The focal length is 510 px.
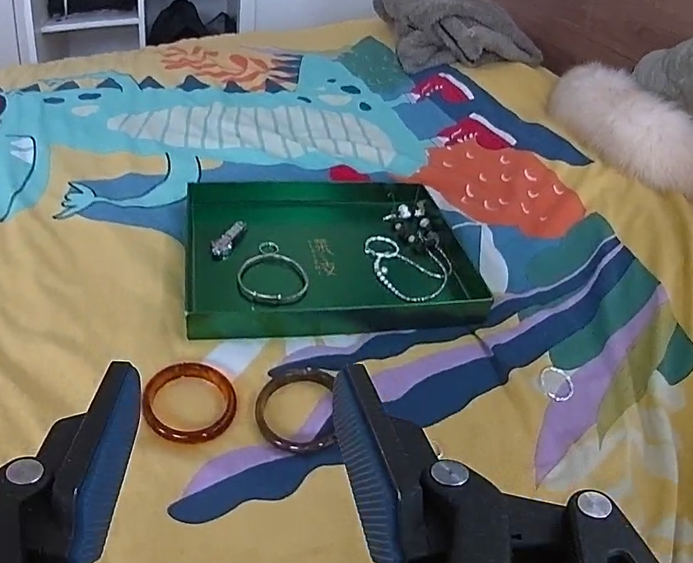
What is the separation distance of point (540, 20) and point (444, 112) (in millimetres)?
589

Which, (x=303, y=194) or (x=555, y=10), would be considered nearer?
(x=303, y=194)

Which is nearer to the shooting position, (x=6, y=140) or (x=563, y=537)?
(x=563, y=537)

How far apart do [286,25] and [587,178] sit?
1248mm

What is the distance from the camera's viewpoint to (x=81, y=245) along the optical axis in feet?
1.617

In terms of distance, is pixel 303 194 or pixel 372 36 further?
pixel 372 36

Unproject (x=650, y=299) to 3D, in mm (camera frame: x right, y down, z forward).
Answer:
(339, 26, 488)

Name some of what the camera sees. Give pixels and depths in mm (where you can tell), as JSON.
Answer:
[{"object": "grey cloth", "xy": [456, 22], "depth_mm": 891}, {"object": "small clear ring", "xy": [556, 383]}, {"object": "amber bangle", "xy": [188, 406]}, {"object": "silver bangle", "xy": [271, 279]}, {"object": "bead necklace", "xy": [405, 270]}, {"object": "brown bangle", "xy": [295, 408]}]

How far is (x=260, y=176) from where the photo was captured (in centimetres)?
64.6

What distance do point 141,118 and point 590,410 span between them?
2.458 feet

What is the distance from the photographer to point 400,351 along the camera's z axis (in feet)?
1.527

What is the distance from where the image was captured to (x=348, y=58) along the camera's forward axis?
1.094m

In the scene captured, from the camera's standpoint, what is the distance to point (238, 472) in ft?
1.143

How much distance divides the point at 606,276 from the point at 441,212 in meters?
0.223

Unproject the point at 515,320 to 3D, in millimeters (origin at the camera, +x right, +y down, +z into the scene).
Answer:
(178, 42, 509)

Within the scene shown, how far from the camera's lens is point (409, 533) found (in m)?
0.075

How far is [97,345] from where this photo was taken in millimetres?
404

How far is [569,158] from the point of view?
0.661 meters
